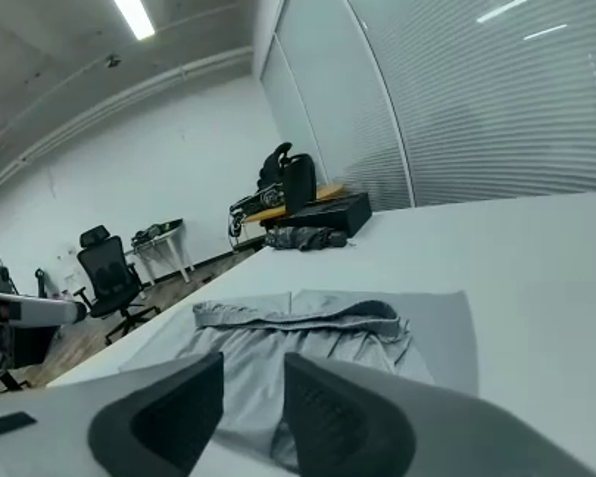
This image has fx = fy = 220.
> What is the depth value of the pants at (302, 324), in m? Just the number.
0.293
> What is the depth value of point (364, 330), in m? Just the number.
0.258
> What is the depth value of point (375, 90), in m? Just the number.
1.127
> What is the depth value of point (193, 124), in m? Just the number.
2.736
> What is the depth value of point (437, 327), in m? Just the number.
0.235
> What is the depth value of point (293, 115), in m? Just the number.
2.313
